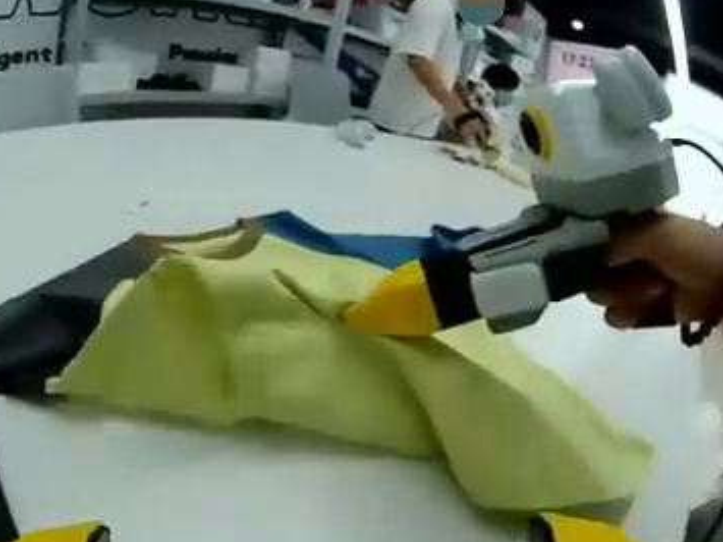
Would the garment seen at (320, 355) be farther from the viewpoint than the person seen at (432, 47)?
No
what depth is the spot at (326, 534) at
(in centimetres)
Its depth is about 16.6 centimetres.
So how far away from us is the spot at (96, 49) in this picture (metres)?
Approximately 1.666 metres.
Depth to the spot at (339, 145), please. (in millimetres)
It's about 1024 millimetres away.
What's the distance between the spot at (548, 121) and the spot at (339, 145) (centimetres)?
It's about 89.0 centimetres.
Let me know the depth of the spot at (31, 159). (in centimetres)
51.8 centimetres from the camera.
